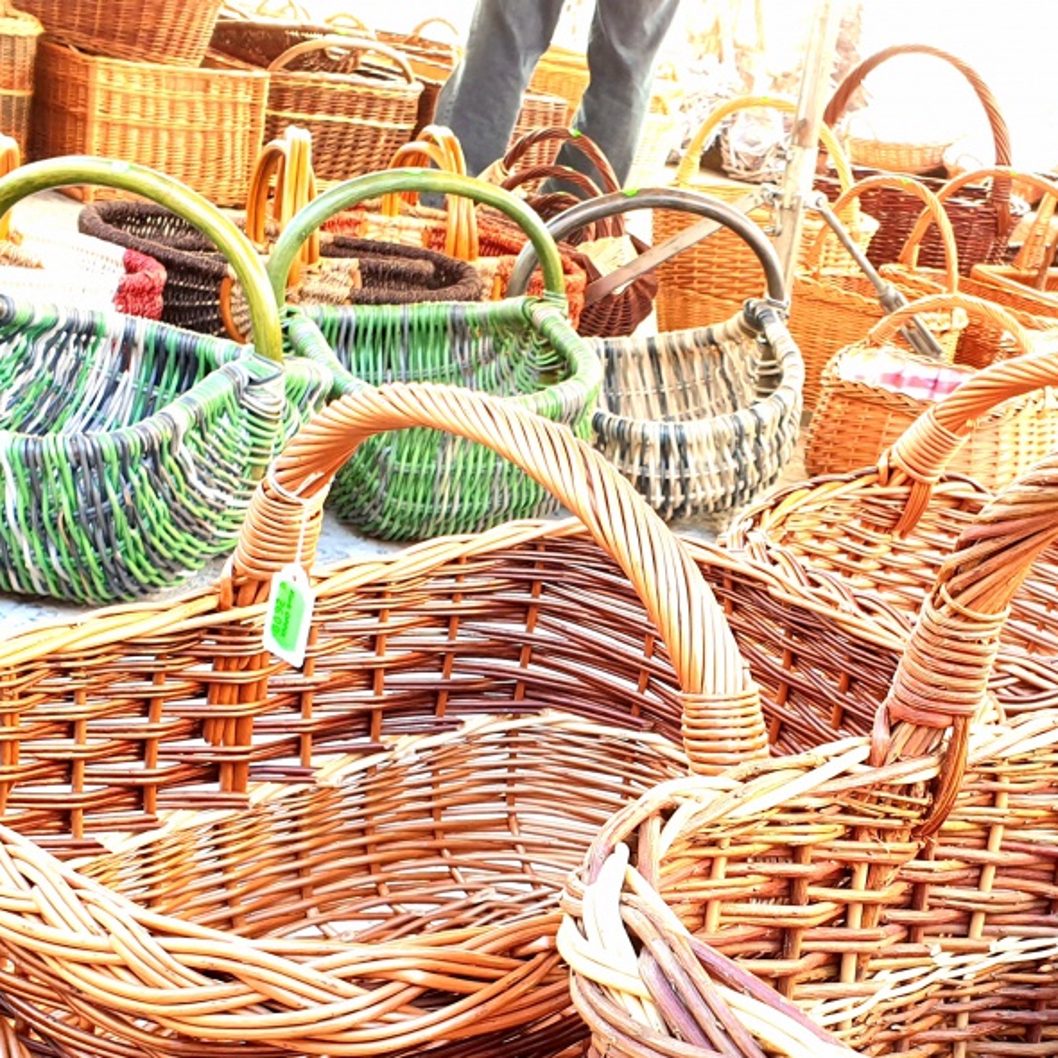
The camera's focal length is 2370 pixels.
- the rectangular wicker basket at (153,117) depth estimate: 11.8 feet
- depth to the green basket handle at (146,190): 6.1 feet
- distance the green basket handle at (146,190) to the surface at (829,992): 3.1 feet
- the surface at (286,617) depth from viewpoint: 4.7 feet
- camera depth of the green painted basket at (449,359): 7.9 feet
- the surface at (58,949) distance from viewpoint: 3.9 feet
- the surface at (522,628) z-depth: 5.4 feet
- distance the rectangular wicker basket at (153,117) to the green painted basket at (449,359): 4.9 feet
